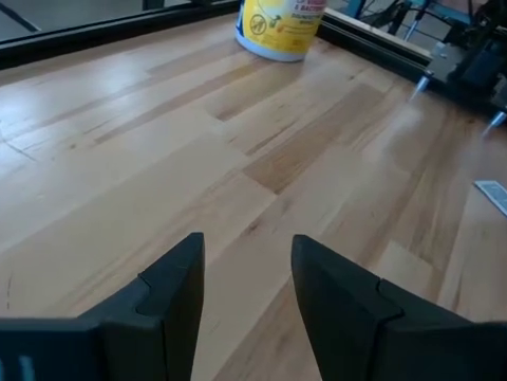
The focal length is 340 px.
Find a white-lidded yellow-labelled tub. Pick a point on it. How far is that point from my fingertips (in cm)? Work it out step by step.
Where the fingertips would meet: pixel (255, 253), depth ≈ 11.0 cm
White-lidded yellow-labelled tub: pixel (278, 22), depth ≈ 42.2 cm
Ahead = object depth − fingertip depth = 42.2 − 11.0 = 31.2 cm
Right of the fingertips ≈ 5.8 cm
Down from the fingertips ≈ -23.1 cm
Total distance = √(ahead² + right² + down²) = √(31.2² + 5.8² + (-23.1)²) = 39.3 cm
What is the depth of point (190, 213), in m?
0.242
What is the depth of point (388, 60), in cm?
52.2
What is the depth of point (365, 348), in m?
0.065
